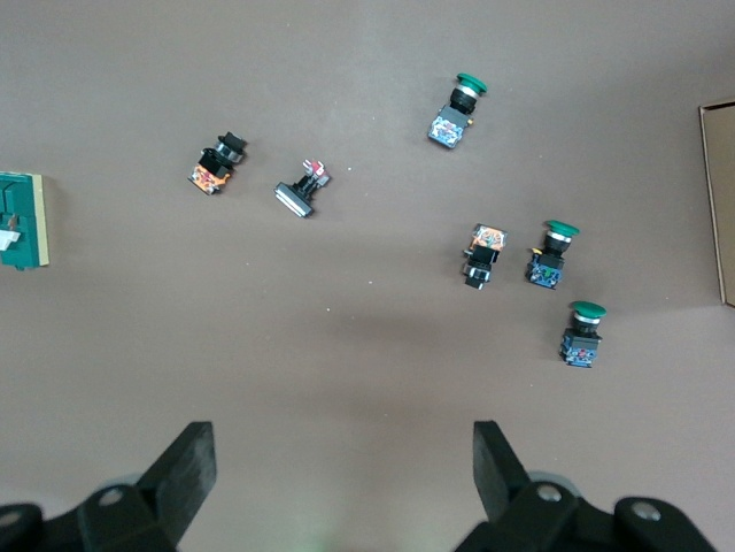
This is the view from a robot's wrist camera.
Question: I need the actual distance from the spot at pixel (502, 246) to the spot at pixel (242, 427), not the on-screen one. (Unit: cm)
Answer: 44.0

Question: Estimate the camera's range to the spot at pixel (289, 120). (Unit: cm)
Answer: 54.2

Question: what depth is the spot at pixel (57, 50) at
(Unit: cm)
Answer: 54.3

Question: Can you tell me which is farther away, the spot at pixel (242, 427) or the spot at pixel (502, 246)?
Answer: spot at pixel (242, 427)

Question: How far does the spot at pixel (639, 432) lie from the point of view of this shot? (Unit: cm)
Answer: 60.0

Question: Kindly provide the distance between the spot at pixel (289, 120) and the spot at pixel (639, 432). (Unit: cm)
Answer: 61.8

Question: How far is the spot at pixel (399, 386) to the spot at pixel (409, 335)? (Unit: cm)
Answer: 7.7

